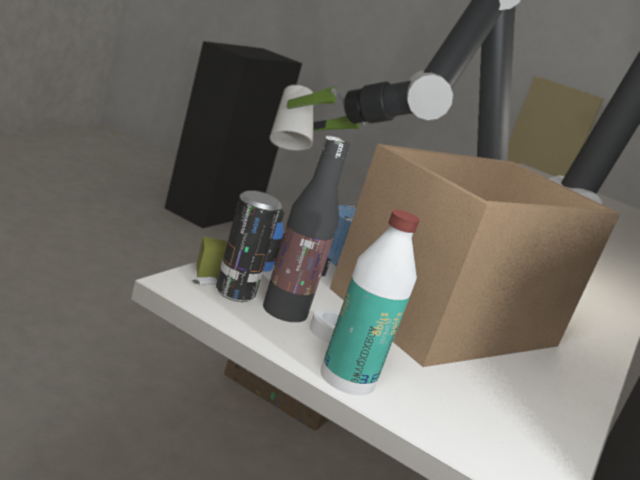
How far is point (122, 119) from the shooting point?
4.412 meters

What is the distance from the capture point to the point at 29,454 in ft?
5.574

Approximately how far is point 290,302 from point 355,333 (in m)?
0.148

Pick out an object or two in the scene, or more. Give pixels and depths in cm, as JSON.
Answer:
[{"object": "cup", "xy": [293, 122], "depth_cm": 128.5}, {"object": "bottle", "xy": [372, 309], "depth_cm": 73.7}]

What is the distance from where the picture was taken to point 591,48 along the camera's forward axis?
3.380 m

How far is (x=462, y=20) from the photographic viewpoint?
47.27 inches

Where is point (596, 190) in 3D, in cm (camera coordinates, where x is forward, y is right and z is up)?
(111.1, 43.2, 7.7)

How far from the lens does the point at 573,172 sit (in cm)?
111.2

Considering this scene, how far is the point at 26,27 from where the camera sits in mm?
3608

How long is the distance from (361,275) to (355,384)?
12.3 cm

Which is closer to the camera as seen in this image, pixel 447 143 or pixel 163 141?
pixel 447 143

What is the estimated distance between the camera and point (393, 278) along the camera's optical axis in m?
0.725

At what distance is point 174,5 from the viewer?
411.1 centimetres

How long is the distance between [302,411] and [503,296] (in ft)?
4.344

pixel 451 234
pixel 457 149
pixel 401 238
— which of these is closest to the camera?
pixel 401 238

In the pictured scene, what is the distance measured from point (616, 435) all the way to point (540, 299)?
150.2 cm

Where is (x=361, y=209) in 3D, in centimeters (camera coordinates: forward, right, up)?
(96.8, 5.7, 4.2)
